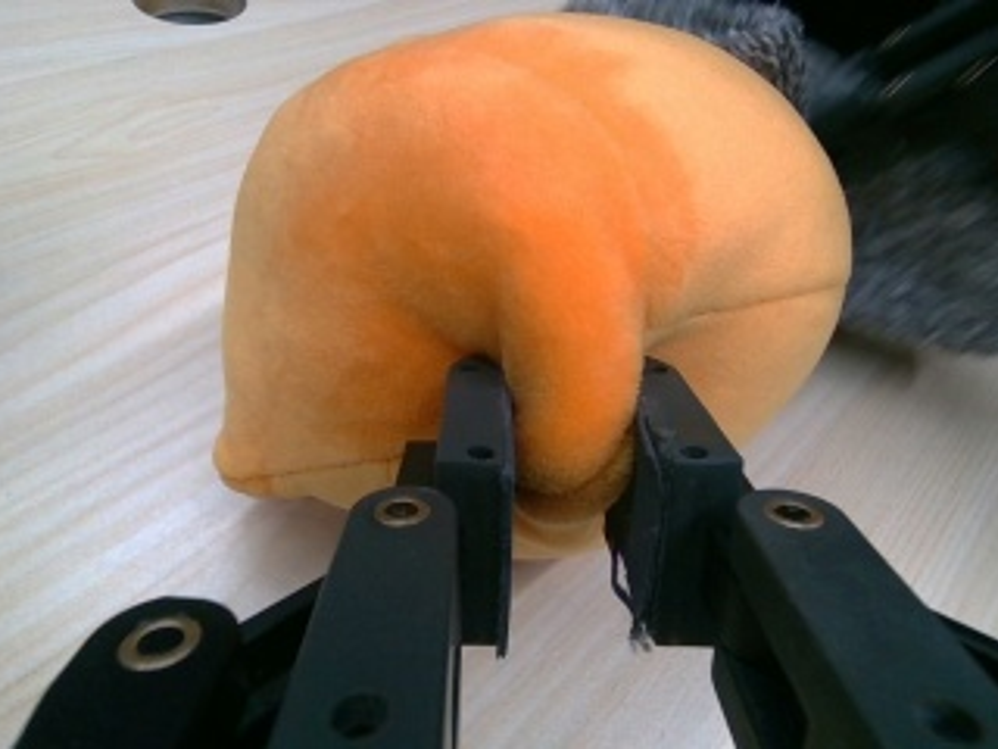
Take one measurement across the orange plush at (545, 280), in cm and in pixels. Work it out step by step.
True size ≈ 9.4 cm
Edge pixels: (239, 212), (823, 343)
Size in the image = sqrt((823 - 239)^2 + (343 - 212)^2) = 599 px
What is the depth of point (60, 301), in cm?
19.7
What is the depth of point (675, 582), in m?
0.077
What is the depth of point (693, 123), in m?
0.088
